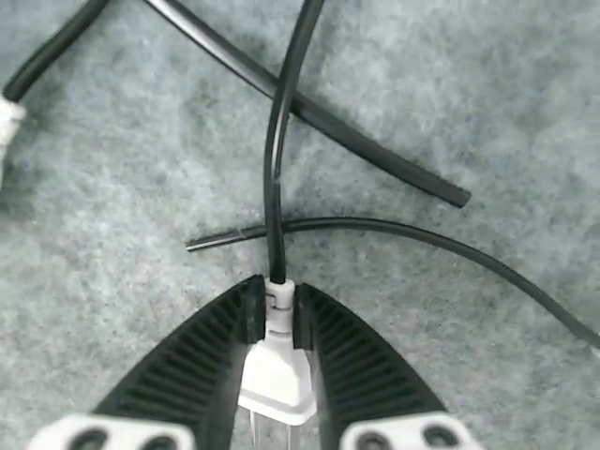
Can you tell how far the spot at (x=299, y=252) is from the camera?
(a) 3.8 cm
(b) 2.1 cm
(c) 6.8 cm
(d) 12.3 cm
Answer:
d
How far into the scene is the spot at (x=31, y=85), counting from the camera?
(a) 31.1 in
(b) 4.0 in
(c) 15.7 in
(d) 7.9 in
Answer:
b
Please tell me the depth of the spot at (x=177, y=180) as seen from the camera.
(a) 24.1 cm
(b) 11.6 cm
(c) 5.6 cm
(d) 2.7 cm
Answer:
b
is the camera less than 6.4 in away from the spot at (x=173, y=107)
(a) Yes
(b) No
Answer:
a
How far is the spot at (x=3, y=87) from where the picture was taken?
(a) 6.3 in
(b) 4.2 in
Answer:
b
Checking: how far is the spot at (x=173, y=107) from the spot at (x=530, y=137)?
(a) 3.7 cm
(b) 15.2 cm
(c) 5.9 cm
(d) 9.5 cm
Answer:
d
